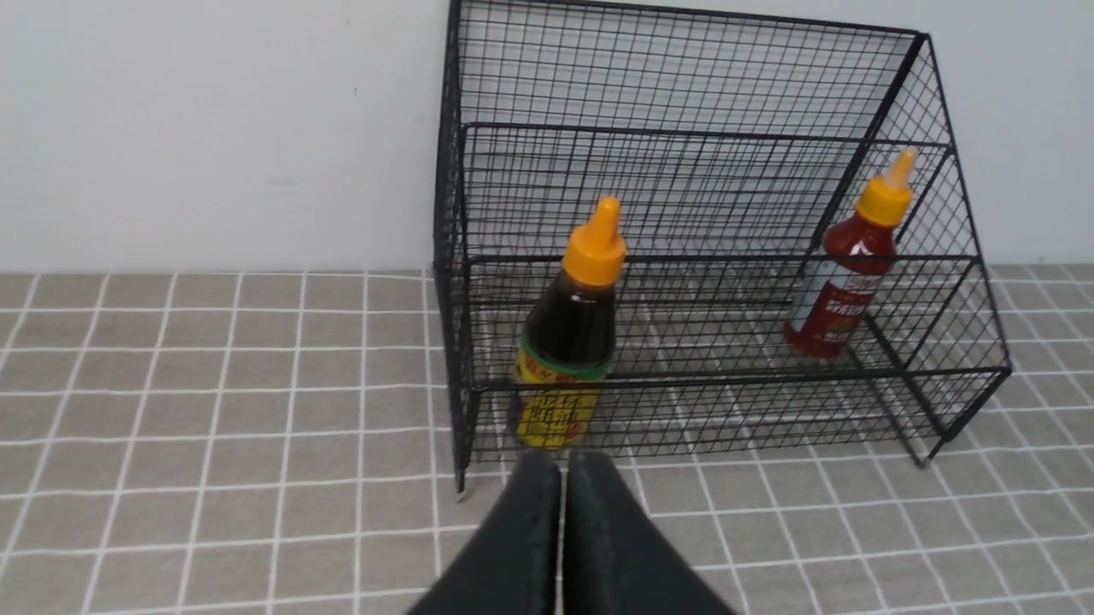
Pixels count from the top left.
Would cropping away the left half of the photo leave the part of the rack @ (727,118) in it? Yes.
Measuring sideways from the red bottle @ (841,280), which edge of the frame, left or right, could a ruler reach in the shortest distance? Right.
After flipping this image so top swaps with bottom, is the red bottle @ (841,280) on the right or left? Right.
